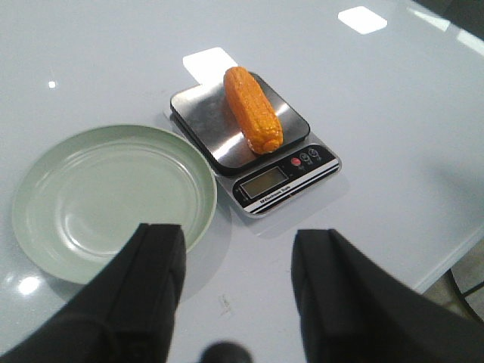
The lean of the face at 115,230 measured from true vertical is 90°.
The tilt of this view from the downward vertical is 38°.
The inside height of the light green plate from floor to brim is 22 millimeters.
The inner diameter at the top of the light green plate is 181 millimeters.
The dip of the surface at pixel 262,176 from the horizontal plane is 3°.
